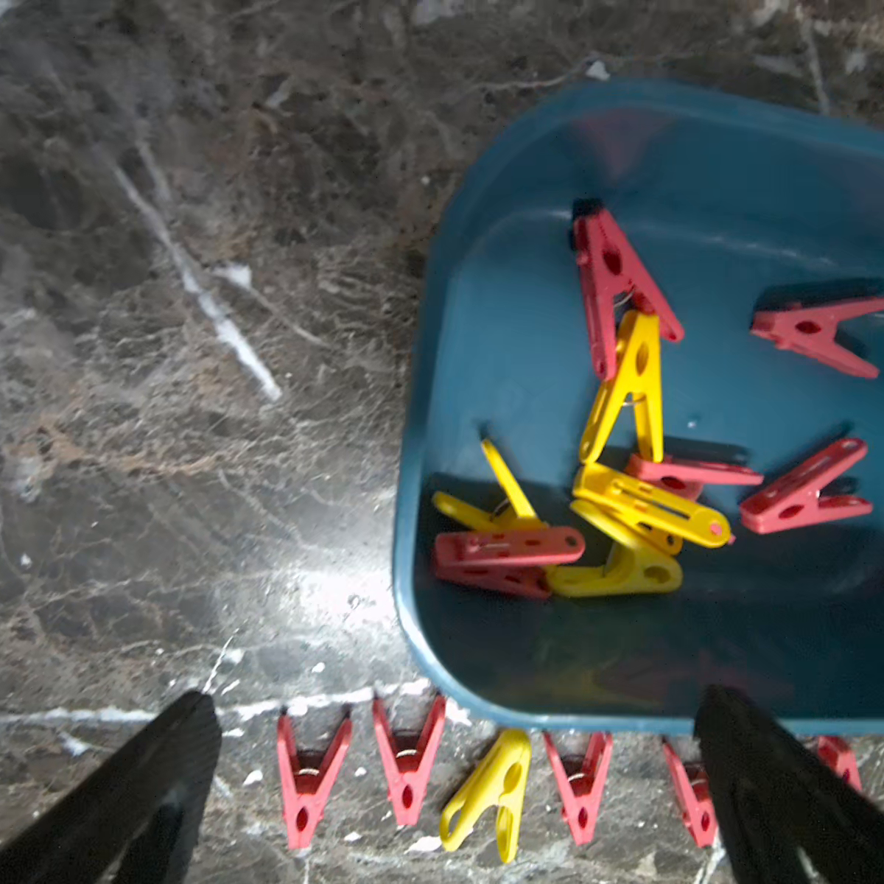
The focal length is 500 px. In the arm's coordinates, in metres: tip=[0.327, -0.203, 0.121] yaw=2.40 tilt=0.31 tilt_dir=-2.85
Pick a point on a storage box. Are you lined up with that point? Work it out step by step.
Storage box: pixel (751, 154)
Going straight down, the gripper lands at: (428, 597)
Gap right in the picture ≈ 0.090 m
Gap up in the picture ≈ 0.109 m
Picture right, in the arm's axes = (cos(yaw), sin(yaw)) = (cos(2.40), sin(2.40)) = (-0.737, 0.675)
Picture up, in the arm's axes = (-sin(yaw), cos(yaw)) = (-0.675, -0.737)
Move = gap right · picture right + gap up · picture up = 0.090 · (-0.737, 0.675) + 0.109 · (-0.675, -0.737) = (-0.140, -0.020) m
Target = tip + move = (0.327, -0.203) + (-0.140, -0.020) = (0.187, -0.223) m
Distance to move = √((-0.140)² + (-0.020)²) = 0.141 m
Lined up (within 0.02 m)? 0.141 ≥ 0.02, so no
